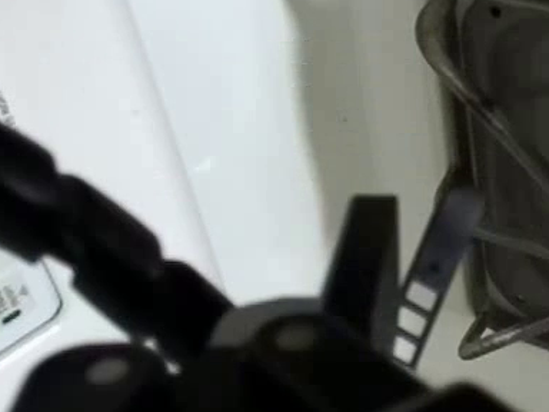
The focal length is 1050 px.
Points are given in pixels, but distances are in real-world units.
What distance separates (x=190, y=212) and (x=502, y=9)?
0.15 metres

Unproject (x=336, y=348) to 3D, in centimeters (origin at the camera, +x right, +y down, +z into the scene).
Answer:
(0.7, 1.5, 11.6)

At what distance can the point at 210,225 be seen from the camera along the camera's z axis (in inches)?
19.80

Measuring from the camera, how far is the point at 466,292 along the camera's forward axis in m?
0.56

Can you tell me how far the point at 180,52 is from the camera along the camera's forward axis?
17.61 inches

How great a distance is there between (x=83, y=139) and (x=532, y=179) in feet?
0.66

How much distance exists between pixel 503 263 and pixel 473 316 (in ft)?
0.19

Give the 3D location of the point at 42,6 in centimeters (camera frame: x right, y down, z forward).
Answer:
(-6.6, -5.9, 32.2)

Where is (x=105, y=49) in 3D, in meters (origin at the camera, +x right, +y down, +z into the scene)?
(-0.052, -0.050, 0.344)

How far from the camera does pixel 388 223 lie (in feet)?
0.48

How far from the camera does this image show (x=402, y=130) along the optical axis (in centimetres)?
50.2

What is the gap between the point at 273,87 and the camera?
48.9cm

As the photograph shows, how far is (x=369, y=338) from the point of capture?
12.6cm

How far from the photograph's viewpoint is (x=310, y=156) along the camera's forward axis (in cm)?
52.5

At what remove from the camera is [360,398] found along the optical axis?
4.08 inches

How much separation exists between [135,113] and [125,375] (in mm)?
260

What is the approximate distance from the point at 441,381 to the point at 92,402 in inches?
20.89
